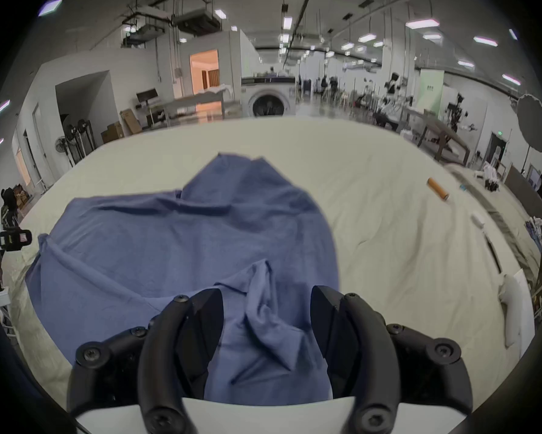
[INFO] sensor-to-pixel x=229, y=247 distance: 0.202m
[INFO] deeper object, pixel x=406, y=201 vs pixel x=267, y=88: pixel x=267, y=88
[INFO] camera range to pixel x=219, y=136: 0.553m
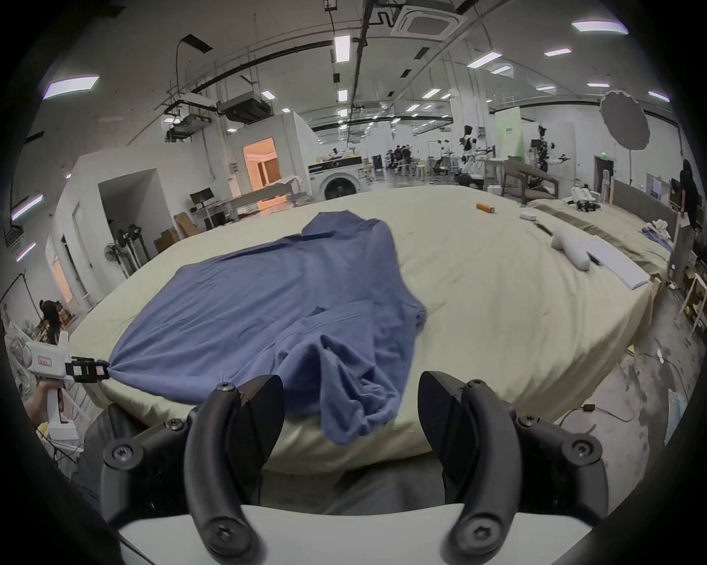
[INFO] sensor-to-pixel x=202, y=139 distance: 4.473m
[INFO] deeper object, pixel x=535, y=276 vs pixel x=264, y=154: pixel x=264, y=154
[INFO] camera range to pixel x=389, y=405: 0.148m
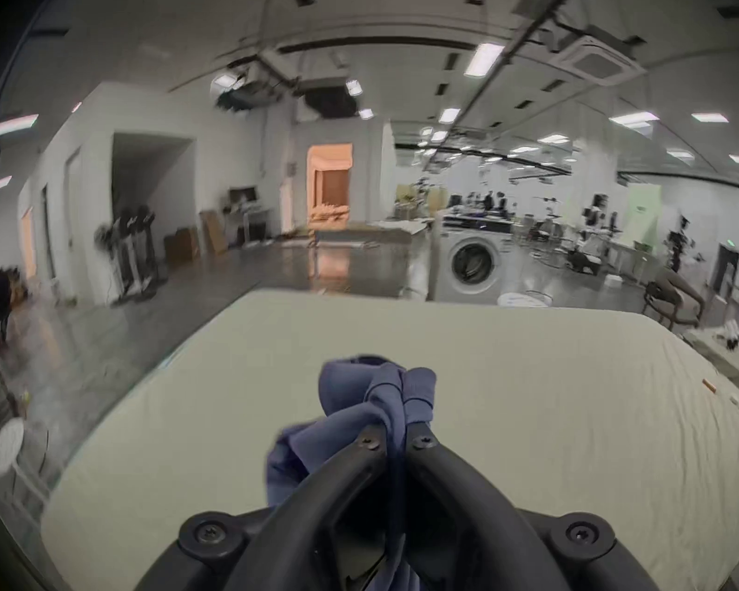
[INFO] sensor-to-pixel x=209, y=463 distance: 0.338m
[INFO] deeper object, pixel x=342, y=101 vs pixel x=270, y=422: pixel x=342, y=101
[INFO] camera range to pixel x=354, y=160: 6.262m
